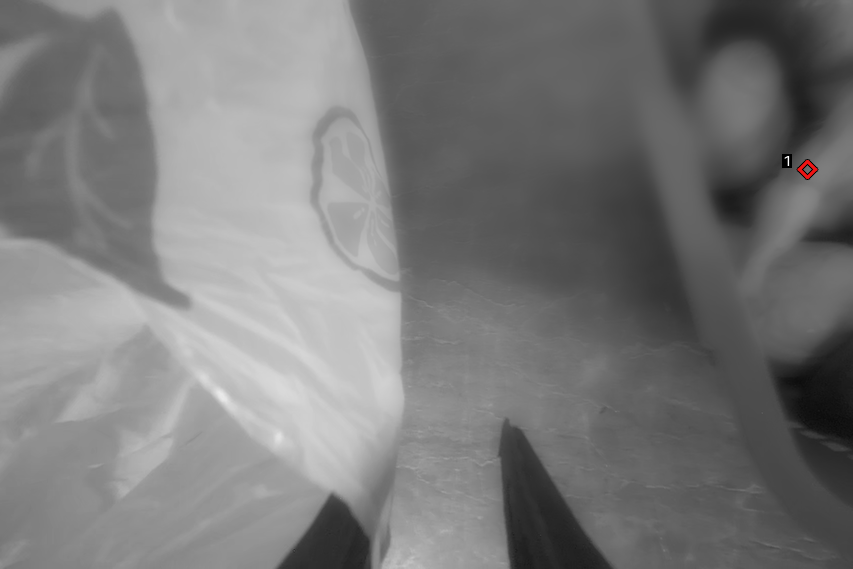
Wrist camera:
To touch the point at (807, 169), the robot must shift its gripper 14.8 centimeters right, 5.3 centimeters up and 7.4 centimeters forward.
